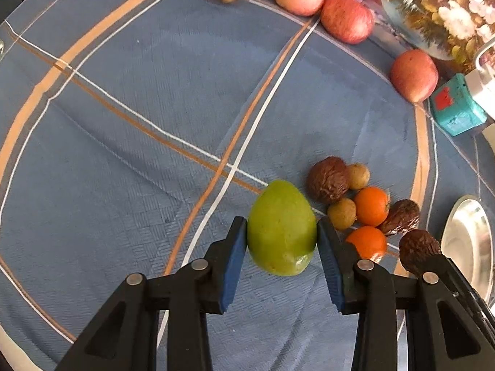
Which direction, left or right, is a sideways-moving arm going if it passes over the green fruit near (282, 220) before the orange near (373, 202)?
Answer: right
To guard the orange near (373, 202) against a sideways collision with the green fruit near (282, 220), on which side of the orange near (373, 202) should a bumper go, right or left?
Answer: left
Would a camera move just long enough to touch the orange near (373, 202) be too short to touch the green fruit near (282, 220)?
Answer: no
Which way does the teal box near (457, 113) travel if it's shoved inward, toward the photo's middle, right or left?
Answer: left
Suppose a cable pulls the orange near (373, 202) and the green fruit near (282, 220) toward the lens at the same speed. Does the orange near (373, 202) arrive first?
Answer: no
